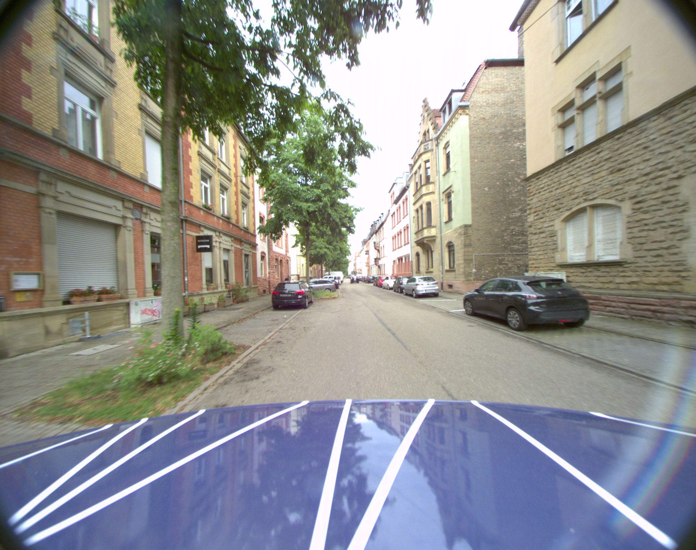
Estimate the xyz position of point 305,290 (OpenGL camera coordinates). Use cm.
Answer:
(-238, -71, -1339)

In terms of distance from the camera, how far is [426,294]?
620 inches

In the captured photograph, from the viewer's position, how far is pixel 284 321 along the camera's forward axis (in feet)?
32.3

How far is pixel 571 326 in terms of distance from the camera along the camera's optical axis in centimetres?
592

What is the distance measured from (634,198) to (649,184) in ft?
1.32

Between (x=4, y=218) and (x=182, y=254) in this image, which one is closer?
(x=4, y=218)

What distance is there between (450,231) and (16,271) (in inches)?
771

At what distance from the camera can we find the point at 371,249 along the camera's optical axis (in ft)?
215

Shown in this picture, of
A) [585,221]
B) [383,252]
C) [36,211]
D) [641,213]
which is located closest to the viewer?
[36,211]

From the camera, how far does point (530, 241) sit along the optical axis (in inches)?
403

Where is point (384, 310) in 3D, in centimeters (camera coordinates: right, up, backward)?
(175, -162, -1222)

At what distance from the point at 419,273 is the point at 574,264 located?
17043mm

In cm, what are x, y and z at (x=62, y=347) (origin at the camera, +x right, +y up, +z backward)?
(-714, -173, -609)

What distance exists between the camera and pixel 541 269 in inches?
381

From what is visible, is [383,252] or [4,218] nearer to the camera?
[4,218]

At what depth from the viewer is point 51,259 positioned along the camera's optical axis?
19.3ft

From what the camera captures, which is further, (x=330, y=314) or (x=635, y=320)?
(x=330, y=314)

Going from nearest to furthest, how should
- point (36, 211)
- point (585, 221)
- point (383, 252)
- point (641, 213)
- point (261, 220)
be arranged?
point (36, 211) → point (641, 213) → point (585, 221) → point (261, 220) → point (383, 252)

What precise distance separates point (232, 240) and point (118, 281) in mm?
7953

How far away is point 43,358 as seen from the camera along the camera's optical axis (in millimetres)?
5457

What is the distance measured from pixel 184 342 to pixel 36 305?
4023 mm

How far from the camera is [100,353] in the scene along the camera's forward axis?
579 cm

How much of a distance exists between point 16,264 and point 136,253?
311 cm
